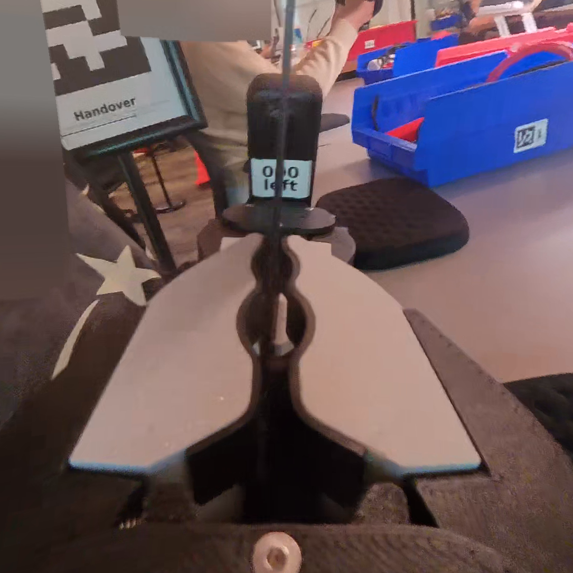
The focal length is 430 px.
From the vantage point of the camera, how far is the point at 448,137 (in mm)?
471

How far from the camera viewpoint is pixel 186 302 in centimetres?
9.7

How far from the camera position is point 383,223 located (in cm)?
41.0

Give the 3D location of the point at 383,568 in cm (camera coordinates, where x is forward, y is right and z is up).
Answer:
(5.1, 1.1, -3.2)

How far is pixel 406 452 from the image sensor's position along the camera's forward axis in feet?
0.223

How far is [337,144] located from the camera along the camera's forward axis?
2.537 feet

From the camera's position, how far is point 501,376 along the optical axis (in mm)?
251

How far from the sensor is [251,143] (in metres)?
0.263

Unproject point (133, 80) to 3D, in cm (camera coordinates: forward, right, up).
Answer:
(55.2, -20.7, 27.9)

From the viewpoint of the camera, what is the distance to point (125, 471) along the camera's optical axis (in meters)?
0.064

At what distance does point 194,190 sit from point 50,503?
3564mm

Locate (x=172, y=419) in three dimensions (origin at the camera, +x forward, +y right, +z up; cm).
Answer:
(7.2, -1.9, -2.2)

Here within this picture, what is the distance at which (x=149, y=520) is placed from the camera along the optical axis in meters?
0.058

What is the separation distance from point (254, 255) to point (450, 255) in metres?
0.301

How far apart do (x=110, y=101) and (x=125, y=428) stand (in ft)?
1.938
